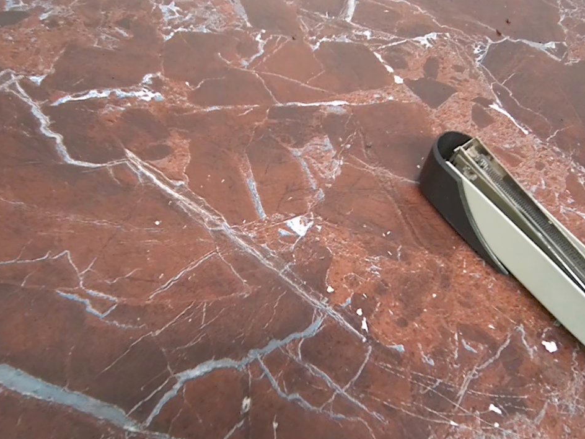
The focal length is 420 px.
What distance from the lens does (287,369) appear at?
0.548 ft

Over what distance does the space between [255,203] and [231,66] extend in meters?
0.090

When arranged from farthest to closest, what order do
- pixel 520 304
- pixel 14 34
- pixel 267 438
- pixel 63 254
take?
pixel 14 34 > pixel 520 304 > pixel 63 254 > pixel 267 438

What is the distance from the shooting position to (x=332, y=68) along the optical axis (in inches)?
10.22

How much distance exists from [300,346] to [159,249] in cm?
7.3

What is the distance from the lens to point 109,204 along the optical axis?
19.0cm

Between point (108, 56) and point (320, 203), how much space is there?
0.471ft

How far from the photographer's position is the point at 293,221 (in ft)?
0.662

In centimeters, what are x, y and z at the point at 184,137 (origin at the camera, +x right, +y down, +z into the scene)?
(-5.6, -3.9, 21.6)

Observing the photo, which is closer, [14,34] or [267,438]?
[267,438]

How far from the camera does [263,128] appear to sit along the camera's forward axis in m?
0.228

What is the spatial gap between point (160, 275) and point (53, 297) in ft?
0.141

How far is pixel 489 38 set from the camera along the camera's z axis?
0.301 m

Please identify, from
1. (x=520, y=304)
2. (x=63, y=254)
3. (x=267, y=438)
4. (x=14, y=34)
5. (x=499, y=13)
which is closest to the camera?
(x=267, y=438)

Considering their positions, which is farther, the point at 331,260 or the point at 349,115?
the point at 349,115

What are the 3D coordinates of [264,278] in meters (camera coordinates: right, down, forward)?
(-0.013, 0.025, 0.185)

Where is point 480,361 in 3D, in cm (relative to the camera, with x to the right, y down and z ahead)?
(8.1, 5.8, 18.3)

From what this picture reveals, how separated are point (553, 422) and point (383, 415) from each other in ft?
0.238

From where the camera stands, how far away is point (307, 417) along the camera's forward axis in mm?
160

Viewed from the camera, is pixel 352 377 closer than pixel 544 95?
Yes

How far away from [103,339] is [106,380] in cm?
1.5

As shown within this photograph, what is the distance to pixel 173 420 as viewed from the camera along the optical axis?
5.94 inches

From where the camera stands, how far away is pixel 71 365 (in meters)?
0.154
